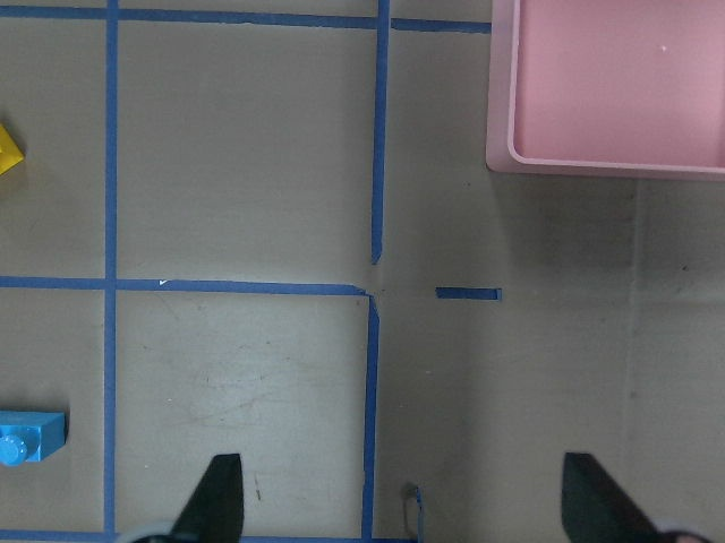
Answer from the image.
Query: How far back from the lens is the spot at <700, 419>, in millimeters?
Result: 492
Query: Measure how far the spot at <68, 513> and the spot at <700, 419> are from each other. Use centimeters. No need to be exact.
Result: 60
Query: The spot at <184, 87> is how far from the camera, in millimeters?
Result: 466
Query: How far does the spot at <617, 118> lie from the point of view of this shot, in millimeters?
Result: 473
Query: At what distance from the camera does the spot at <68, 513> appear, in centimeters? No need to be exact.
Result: 49
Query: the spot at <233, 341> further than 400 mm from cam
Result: Yep.
